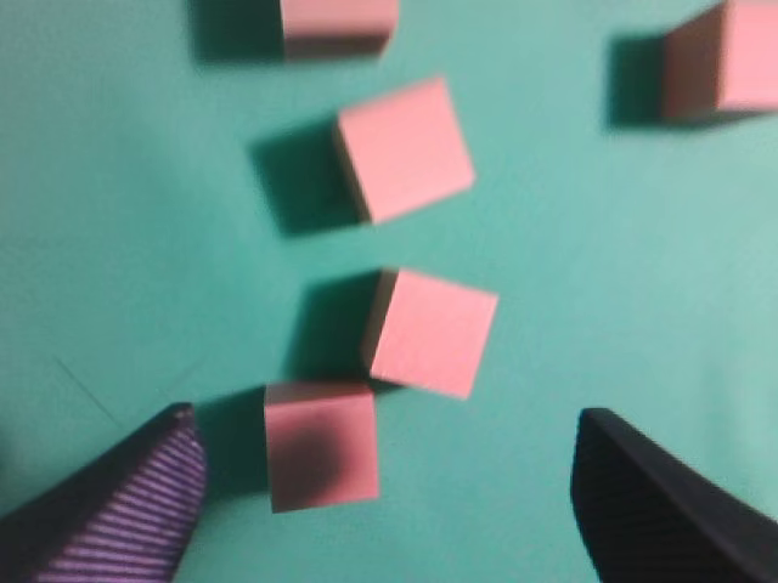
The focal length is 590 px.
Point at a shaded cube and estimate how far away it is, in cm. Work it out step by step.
Location: (322, 446)
Opposite edges: (317, 384), (326, 506)
Size in the image = √((326 − 317)² + (506 − 384)²) = 122 px
Actual size ≈ 3.5 cm
Distance = focal length × actual size ÷ size in the image = 590 × 3.5 ÷ 122 = 16.9 cm
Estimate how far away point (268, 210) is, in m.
0.192
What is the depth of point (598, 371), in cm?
21.8
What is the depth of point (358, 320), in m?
0.201
